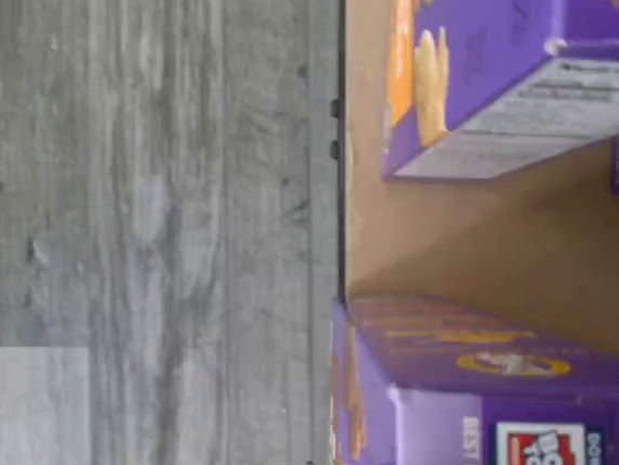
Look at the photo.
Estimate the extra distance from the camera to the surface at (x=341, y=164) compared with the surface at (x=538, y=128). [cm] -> The surface at (x=341, y=164) sits 14.6 centimeters further back.
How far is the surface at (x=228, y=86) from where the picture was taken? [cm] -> Close to 37.0 centimeters.
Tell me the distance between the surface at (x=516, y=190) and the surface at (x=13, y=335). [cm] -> Roughly 27.7 centimeters in a straight line.
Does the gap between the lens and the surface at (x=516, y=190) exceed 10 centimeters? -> yep
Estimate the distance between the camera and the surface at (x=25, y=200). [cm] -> Somewhere near 36.5 centimeters.
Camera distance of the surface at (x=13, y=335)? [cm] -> About 36.4 centimeters.
